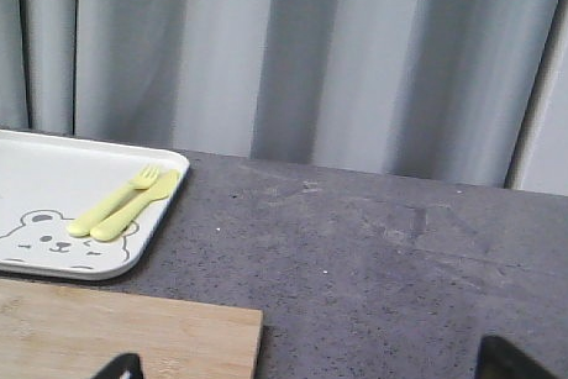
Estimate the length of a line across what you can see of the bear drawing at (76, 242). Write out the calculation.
Real span ≈ 10.6 cm
Endpoints: (8, 232), (127, 251)
Span in the image = √((127 − 8)² + (251 − 232)²) = 121 px
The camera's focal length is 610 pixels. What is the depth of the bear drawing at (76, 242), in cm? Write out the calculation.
Distance from the camera = focal length × real span / span in the image = 610 × 10.6 / 121 = 53.4 cm
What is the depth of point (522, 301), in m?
0.535
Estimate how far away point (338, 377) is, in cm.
42.0
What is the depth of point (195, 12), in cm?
72.9
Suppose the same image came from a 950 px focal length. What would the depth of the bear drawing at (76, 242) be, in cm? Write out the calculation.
Distance from the camera = focal length × real span / span in the image = 950 × 10.6 / 121 = 83.2 cm
